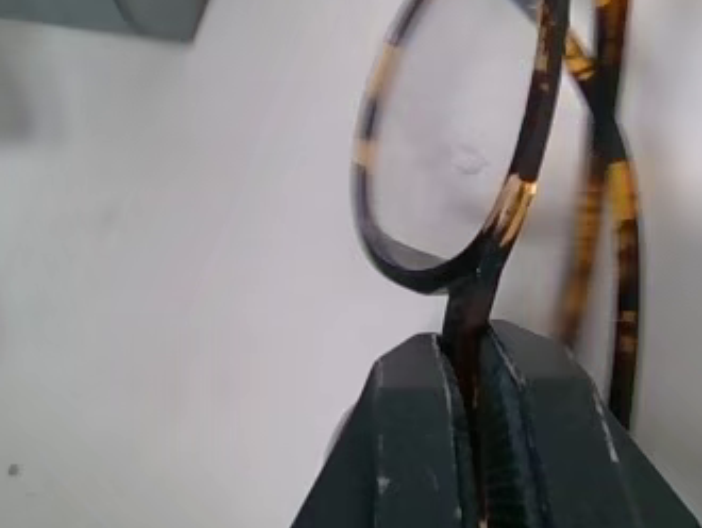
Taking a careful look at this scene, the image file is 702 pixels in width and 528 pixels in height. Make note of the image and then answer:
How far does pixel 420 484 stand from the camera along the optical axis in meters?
0.07

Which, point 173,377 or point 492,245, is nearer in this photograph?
point 492,245

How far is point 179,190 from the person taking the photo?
188 millimetres

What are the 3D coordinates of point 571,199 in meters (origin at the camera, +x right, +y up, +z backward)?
(0.035, 0.010, -0.133)

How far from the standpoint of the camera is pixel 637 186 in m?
0.12

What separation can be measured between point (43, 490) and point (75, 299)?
4.4cm

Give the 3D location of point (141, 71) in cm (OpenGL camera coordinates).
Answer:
(-5.1, 4.7, -20.7)

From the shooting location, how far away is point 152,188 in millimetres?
194

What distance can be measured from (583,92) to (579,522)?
0.08 meters

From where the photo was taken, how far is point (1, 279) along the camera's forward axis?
215mm

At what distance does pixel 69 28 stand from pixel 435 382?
186mm

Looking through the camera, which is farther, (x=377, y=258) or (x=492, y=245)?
(x=377, y=258)

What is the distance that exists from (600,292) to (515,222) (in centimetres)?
2.9

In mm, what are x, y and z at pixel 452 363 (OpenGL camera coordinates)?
(11, -11, -93)

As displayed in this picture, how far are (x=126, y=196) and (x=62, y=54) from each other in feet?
0.18

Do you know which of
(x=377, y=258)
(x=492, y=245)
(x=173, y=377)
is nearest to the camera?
(x=492, y=245)

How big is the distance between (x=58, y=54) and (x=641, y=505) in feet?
0.68

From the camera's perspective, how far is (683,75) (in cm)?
13.1

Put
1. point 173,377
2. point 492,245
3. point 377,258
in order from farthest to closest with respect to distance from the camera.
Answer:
1. point 173,377
2. point 377,258
3. point 492,245

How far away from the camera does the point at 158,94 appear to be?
0.658 ft

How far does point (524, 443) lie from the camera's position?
70mm

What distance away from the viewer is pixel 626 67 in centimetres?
13.5
